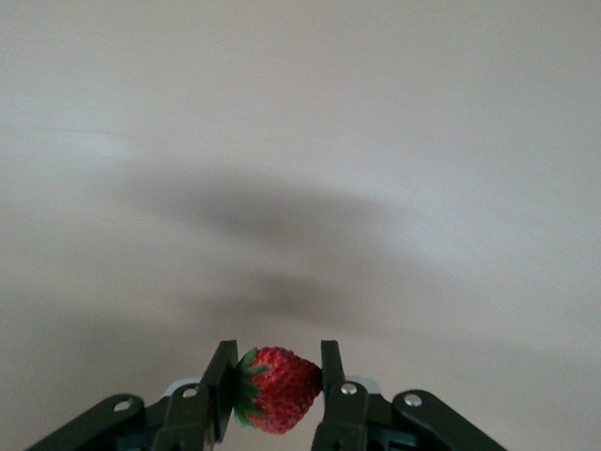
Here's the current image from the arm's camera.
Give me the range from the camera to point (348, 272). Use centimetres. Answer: About 27.1 centimetres.
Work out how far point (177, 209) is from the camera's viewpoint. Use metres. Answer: About 0.284 metres.
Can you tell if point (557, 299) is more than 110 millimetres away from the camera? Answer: Yes.
